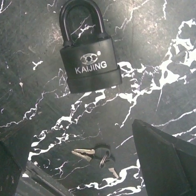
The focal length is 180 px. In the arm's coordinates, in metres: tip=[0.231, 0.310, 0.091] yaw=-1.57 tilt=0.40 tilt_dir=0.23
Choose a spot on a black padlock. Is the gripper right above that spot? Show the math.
Black padlock: pixel (90, 61)
Spot straight below the gripper: (89, 87)
Error right in the image ≈ 0.003 m
Error up in the image ≈ 0.039 m
Image right, in the arm's axes = (cos(yaw), sin(yaw)) = (cos(-1.57), sin(-1.57)) = (0.001, -1.000)
Image up, in the arm's axes = (-sin(yaw), cos(yaw)) = (1.000, 0.001)
Move = error right * image right + error up * image up = 0.003 * (0.001, -1.000) + 0.039 * (1.000, 0.001) = (0.039, -0.003) m
New position = tip + move = (0.231, 0.310) + (0.039, -0.003) = (0.270, 0.307) m
Distance to move = sqrt(0.039^2 + (-0.003)^2) = 0.039 m
Lined up (within 0.02 m)? 0.039 >= 0.02, so no
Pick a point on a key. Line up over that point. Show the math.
Key: pixel (96, 154)
Spot straight below the gripper: (89, 87)
Error right in the image ≈ 0.012 m
Error up in the image ≈ -0.109 m
Image right, in the arm's axes = (cos(yaw), sin(yaw)) = (cos(-1.57), sin(-1.57)) = (0.001, -1.000)
Image up, in the arm's axes = (-sin(yaw), cos(yaw)) = (1.000, 0.001)
Move = error right * image right + error up * image up = 0.012 * (0.001, -1.000) + (-0.109) * (1.000, 0.001) = (-0.109, -0.012) m
New position = tip + move = (0.231, 0.310) + (-0.109, -0.012) = (0.122, 0.298) m
Distance to move = sqrt((-0.109)^2 + (-0.012)^2) = 0.110 m
Lined up before the move (within 0.02 m)? 0.110 >= 0.02, so no
